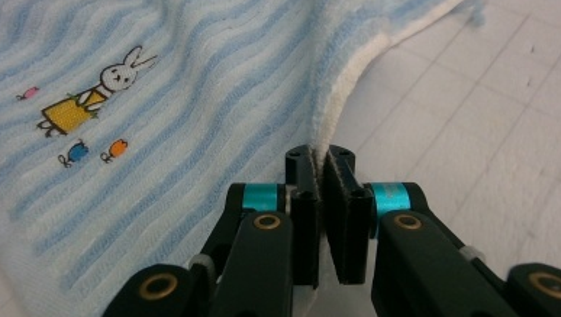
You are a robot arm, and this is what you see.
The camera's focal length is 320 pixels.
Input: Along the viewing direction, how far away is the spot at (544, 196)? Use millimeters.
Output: 103mm.
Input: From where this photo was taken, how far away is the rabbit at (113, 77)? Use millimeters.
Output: 153mm.
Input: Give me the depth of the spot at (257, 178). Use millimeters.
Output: 113mm.
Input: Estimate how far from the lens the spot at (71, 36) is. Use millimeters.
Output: 172mm.
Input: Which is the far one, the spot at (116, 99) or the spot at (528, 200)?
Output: The spot at (116, 99).
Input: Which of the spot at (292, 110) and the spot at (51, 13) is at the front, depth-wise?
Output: The spot at (292, 110).
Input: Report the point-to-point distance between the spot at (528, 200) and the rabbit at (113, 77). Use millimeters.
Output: 179mm.
